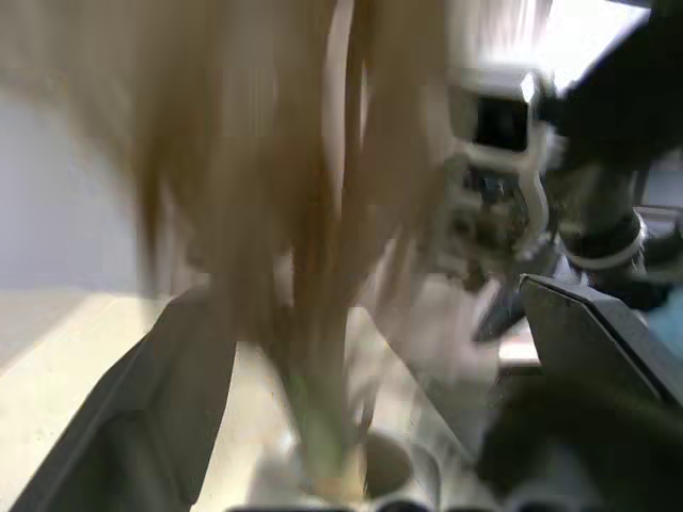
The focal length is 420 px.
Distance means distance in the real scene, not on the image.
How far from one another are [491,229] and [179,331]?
184mm

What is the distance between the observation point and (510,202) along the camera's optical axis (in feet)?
0.688

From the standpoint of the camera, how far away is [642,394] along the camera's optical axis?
61 millimetres

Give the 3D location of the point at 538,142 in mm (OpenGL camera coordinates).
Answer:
(91, 54, -193)

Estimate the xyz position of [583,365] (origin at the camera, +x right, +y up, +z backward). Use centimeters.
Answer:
(4.5, -2.0, -7.7)

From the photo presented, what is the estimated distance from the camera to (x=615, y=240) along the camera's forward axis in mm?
325

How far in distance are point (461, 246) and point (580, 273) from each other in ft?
0.587

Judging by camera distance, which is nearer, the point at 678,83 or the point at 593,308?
the point at 593,308

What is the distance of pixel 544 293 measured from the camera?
94 mm

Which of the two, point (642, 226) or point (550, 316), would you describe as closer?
point (550, 316)

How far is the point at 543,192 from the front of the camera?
202 millimetres

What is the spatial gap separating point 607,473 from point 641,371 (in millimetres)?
19

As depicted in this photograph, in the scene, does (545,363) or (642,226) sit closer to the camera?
(545,363)

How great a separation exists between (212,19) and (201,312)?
0.071 m

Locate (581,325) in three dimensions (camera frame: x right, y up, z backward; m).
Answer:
(0.045, -0.013, -0.078)

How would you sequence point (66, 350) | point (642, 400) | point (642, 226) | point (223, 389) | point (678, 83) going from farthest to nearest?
point (66, 350), point (642, 226), point (678, 83), point (223, 389), point (642, 400)

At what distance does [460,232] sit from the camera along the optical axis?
229 millimetres

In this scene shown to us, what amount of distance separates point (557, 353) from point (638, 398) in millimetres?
25

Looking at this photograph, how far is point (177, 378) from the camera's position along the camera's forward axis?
0.231ft

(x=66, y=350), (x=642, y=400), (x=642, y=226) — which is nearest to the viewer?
(x=642, y=400)

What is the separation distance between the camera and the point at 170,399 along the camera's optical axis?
69 mm

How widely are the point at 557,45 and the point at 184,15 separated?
0.540ft

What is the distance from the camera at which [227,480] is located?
0.930ft
